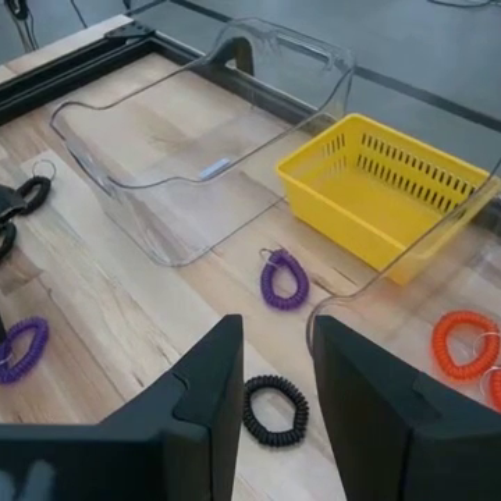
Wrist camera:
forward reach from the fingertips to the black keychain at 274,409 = 6.2 in
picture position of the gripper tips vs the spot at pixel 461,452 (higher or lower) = higher
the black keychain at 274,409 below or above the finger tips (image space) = below
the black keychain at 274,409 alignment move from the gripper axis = 0.6 in to the right, 6.1 in down
